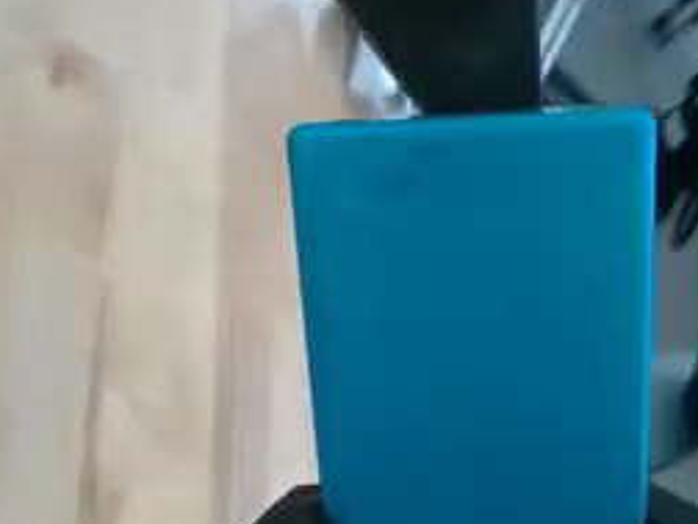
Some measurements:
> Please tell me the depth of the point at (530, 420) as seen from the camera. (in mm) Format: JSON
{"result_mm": 91}
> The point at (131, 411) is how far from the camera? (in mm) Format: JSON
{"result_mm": 285}
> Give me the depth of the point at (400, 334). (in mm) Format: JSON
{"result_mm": 91}
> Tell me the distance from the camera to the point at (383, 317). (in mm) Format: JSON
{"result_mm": 91}
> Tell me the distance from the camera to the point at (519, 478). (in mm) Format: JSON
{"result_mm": 92}
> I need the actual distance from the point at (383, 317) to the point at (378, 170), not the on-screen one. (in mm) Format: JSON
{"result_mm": 15}
